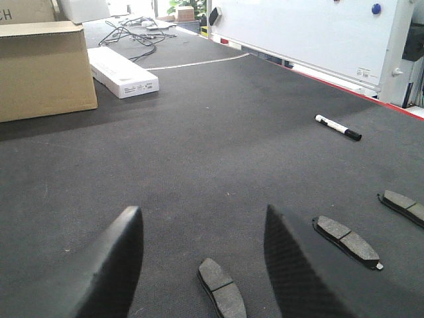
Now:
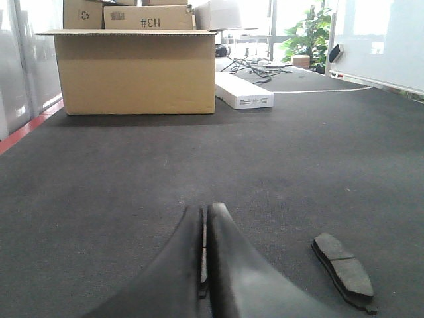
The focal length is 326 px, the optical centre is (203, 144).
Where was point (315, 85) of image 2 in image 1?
[199, 54]
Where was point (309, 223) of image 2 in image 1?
[195, 245]
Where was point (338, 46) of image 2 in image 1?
[216, 9]
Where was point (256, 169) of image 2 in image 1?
[145, 184]
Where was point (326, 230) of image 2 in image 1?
[209, 250]
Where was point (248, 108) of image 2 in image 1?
[134, 96]
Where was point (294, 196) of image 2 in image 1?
[181, 213]
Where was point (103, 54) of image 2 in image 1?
out of view
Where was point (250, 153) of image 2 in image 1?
[138, 162]
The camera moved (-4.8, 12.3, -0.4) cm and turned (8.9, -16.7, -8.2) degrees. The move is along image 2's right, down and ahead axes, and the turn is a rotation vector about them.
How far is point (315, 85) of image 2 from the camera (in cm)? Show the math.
Same point in image 1: (199, 54)
Lens distortion: small
With the camera's turn undone = (199, 54) rotated by (-8.9, 16.7, 8.2) degrees = (305, 111)
Parallax in y = 111 - 85 = 26 px
Pixels from centre = 111 - 144 = -33 px
Depth = (focal length * move down - pixels from centre * move ahead) / parallax = (326 * 12.3 - (-33) * (-0.4)) / 26 = (4009.8 - 13.2) / 26 = 3996.6 / 26 = 153.7 cm
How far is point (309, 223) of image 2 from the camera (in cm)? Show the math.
Same point in image 1: (195, 245)
Lens distortion: small
With the camera's turn undone = (195, 245) rotated by (-8.9, 16.7, 8.2) degrees = (275, 313)
Parallax in y = 313 - 223 = 90 px
Pixels from centre = 313 - 144 = 169 px
Depth = (focal length * move down - pixels from centre * move ahead) / parallax = (326 * 12.3 - 169 * (-0.4)) / 90 = (4009.8 - (-67.6)) / 90 = 4077.4 / 90 = 45.3 cm
